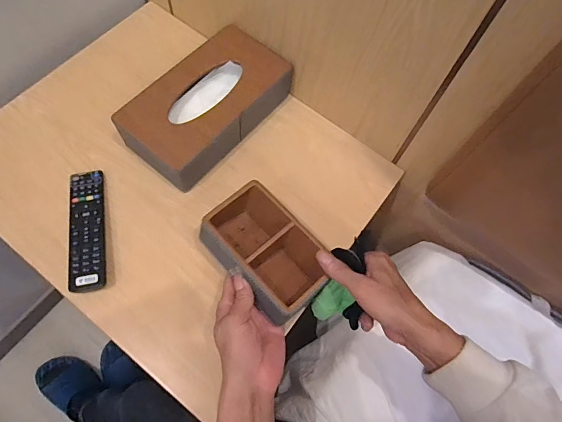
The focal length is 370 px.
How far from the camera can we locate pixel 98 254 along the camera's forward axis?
491mm

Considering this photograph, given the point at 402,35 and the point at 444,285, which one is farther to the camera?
the point at 444,285

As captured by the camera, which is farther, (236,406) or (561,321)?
(561,321)

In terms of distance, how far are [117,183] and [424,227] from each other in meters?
0.52

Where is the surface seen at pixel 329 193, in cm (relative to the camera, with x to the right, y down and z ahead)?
(7.4, -2.6, 57.3)

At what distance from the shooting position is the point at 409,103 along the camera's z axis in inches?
19.56

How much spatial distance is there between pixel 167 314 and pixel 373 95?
1.344 ft

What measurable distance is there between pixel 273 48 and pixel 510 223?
419 millimetres

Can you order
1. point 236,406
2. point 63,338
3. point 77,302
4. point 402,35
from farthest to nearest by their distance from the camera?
point 63,338, point 77,302, point 402,35, point 236,406

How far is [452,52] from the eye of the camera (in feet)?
1.33

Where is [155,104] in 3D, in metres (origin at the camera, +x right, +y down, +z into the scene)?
(-0.179, -0.152, 0.534)

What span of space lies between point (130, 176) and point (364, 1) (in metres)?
0.39

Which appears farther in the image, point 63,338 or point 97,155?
point 63,338

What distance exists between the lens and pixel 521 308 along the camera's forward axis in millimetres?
562

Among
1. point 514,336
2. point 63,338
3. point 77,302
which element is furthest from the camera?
point 63,338

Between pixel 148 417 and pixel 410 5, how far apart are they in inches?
24.90

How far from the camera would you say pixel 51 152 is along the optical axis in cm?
56.6

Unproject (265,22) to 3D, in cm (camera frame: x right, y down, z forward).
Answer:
(-2.3, -28.2, 56.1)

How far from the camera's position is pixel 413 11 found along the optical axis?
40.2cm

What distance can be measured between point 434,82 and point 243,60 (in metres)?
0.28

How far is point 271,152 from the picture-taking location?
0.59 meters

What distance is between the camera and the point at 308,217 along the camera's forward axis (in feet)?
1.82

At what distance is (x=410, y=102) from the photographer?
1.626ft
